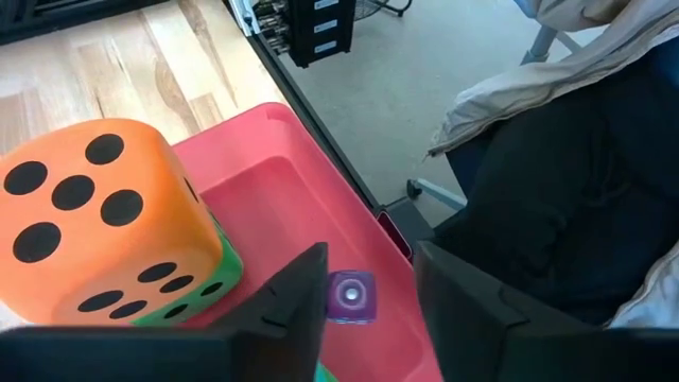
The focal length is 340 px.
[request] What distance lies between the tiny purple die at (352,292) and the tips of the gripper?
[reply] I'd put it at 0.7 in.
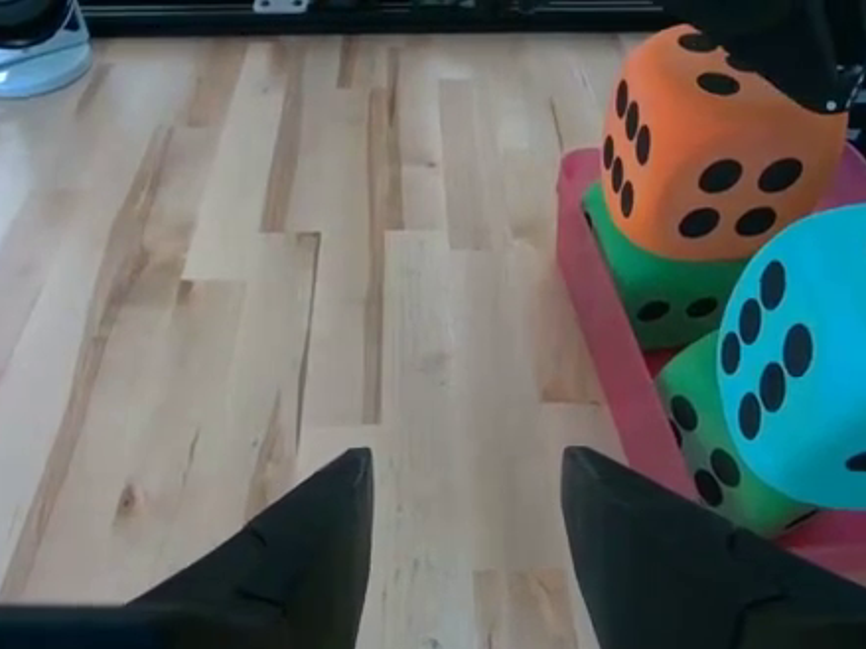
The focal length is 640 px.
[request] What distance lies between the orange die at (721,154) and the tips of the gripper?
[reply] I'd put it at 8.3 in.
